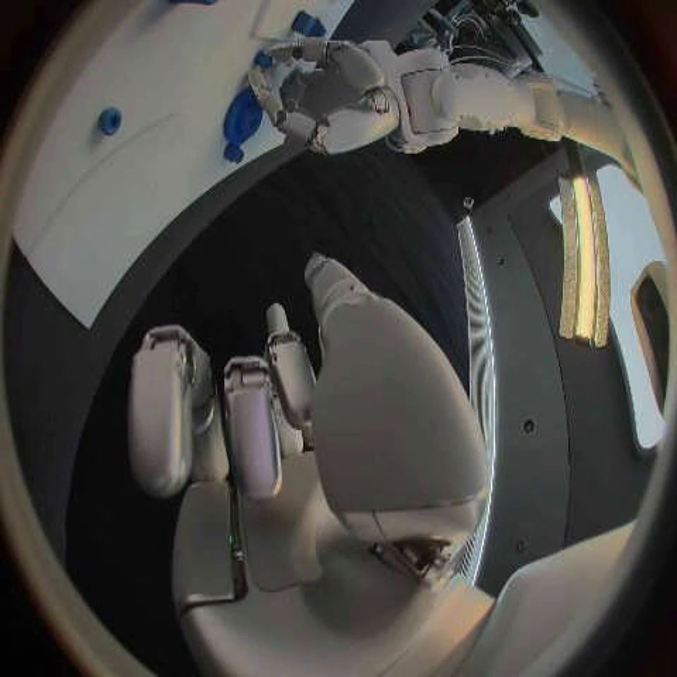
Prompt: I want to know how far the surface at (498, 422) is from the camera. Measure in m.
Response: 1.15

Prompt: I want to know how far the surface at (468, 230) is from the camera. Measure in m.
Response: 2.12

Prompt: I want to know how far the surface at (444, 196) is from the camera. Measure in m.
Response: 2.13

